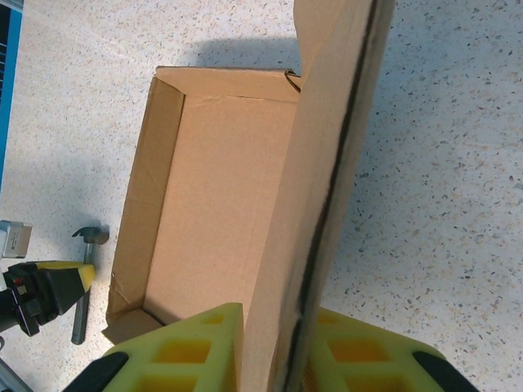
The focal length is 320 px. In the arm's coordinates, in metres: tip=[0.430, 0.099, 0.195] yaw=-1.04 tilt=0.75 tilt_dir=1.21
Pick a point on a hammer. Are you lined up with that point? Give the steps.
Hammer: at (93, 236)
Spot straight below the gripper: (385, 261)
Error right in the image ~ -0.370 m
Error up in the image ~ 0.021 m
Image right, in the arm's axes = (cos(yaw), sin(yaw)) = (cos(-1.04), sin(-1.04)) = (0.506, -0.862)
Image up, in the arm's axes = (-sin(yaw), cos(yaw)) = (0.862, 0.506)
Move = error right * image right + error up * image up = -0.370 * (0.506, -0.862) + 0.021 * (0.862, 0.506) = (-0.169, 0.330) m
Target = tip + move = (0.430, 0.099) + (-0.169, 0.330) = (0.261, 0.429) m
Length of the move = sqrt((-0.169)**2 + 0.330**2) = 0.371 m
Lined up (within 0.02 m)? 0.371 >= 0.02, so no
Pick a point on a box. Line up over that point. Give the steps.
Box: at (246, 161)
Spot straight below the gripper: (385, 261)
Error right in the image ~ -0.125 m
Error up in the image ~ 0.094 m
Image right, in the arm's axes = (cos(yaw), sin(yaw)) = (cos(-1.04), sin(-1.04)) = (0.506, -0.862)
Image up, in the arm's axes = (-sin(yaw), cos(yaw)) = (0.862, 0.506)
Move = error right * image right + error up * image up = -0.125 * (0.506, -0.862) + 0.094 * (0.862, 0.506) = (0.018, 0.155) m
Target = tip + move = (0.430, 0.099) + (0.018, 0.155) = (0.448, 0.254) m
Length of the move = sqrt(0.018**2 + 0.155**2) = 0.156 m
Already lined up (within 0.02 m)? 0.156 >= 0.02, so no
